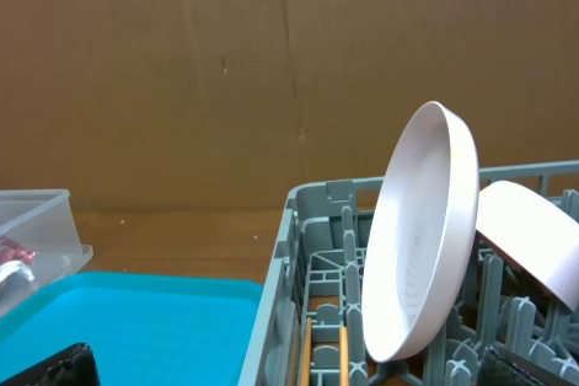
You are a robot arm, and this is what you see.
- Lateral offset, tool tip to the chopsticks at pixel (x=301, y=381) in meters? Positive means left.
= -0.011
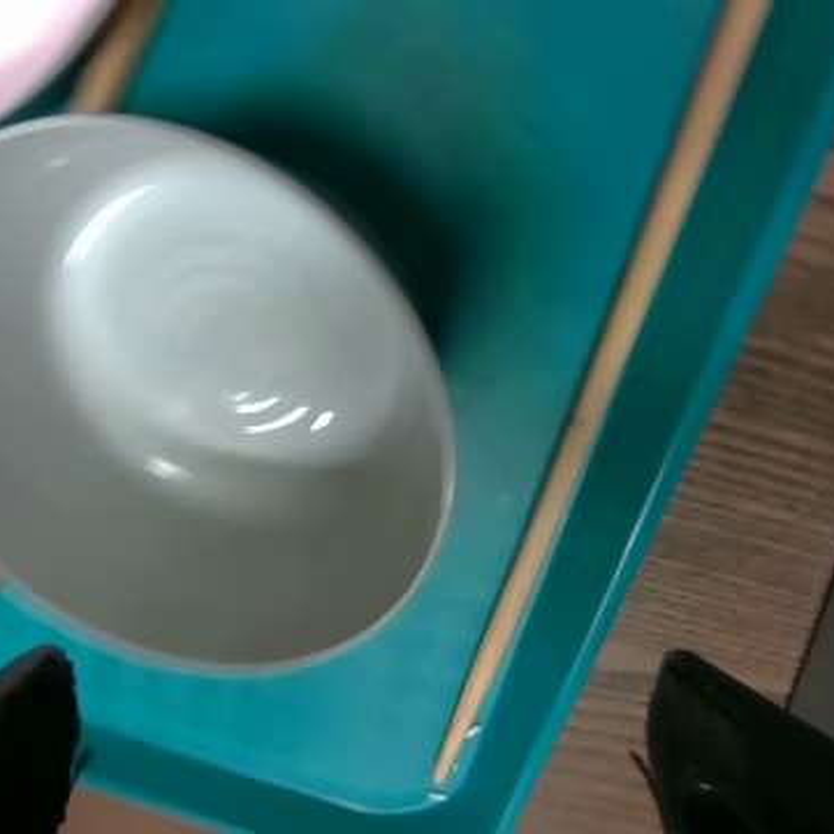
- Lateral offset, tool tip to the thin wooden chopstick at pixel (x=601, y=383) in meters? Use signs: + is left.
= -0.053
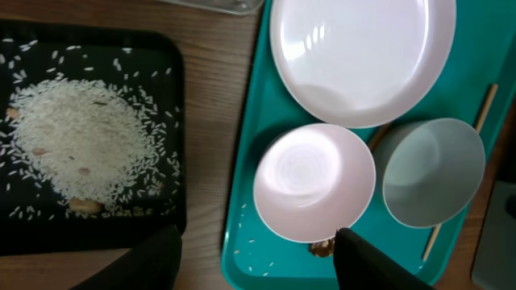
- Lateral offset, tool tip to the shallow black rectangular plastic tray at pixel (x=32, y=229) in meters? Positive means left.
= +0.217
